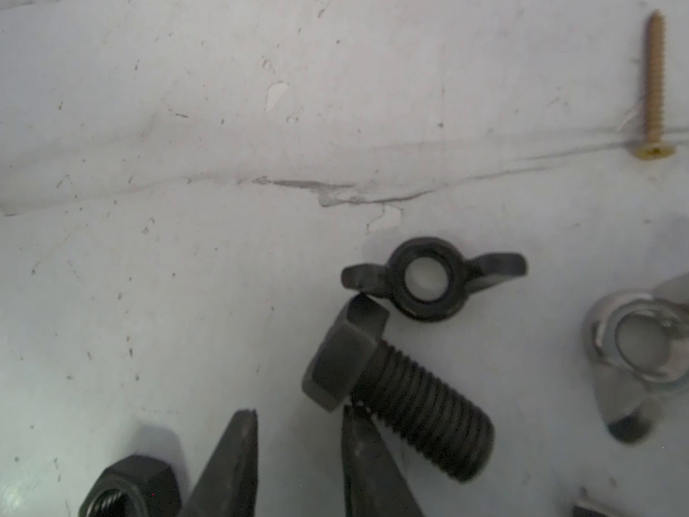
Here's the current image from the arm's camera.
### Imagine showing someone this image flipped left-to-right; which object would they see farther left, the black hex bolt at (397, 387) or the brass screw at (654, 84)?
the brass screw

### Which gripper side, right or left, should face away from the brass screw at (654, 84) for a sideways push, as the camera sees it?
left

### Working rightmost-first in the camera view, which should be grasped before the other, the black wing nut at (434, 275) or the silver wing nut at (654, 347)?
the silver wing nut

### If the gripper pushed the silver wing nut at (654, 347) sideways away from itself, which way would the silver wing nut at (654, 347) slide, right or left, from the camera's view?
right

